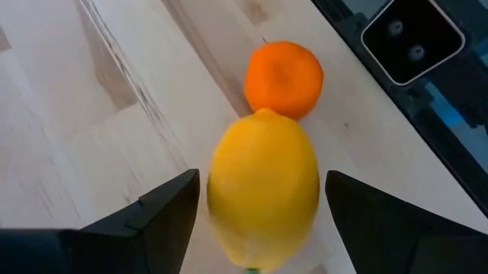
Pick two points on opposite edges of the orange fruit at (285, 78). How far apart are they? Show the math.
True size ≈ 3.9 cm
Endpoints: (246, 71), (322, 86)
Apparent size = √((322 − 246)² + (86 − 71)²) = 77 px
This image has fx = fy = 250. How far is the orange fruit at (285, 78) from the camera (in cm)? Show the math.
Depth = focal length × true size ÷ apparent size = 250 × 3.9 ÷ 77 = 12.7 cm
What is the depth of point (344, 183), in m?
0.091
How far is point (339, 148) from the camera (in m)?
0.146
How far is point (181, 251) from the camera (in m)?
0.084
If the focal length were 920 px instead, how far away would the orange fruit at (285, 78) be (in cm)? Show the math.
Depth = focal length × true size ÷ apparent size = 920 × 3.9 ÷ 77 = 46.6 cm
